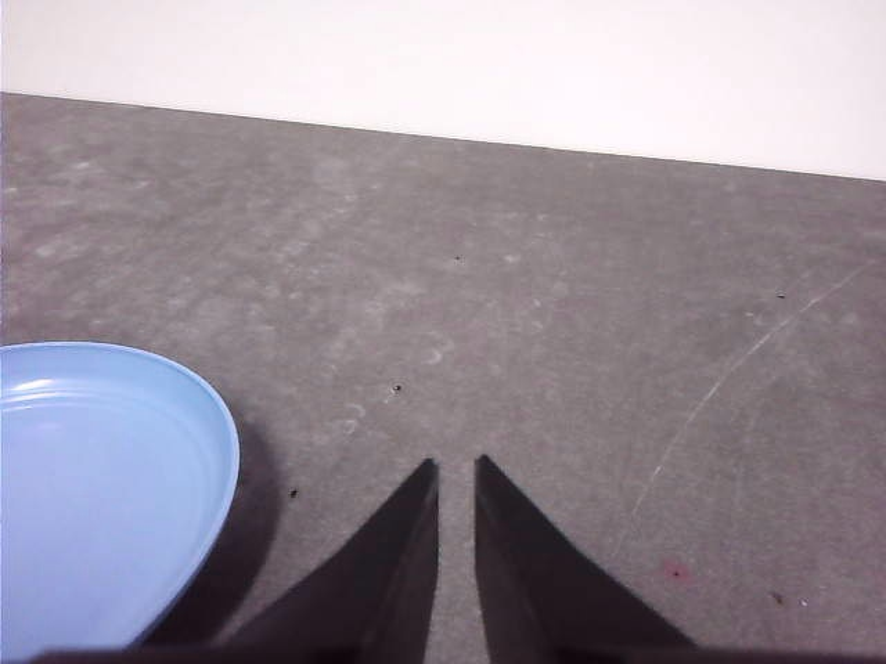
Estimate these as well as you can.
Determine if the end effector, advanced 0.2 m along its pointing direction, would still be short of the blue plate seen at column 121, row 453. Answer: No
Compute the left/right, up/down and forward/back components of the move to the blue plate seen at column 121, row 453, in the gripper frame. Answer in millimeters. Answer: Left 148 mm, down 79 mm, forward 135 mm
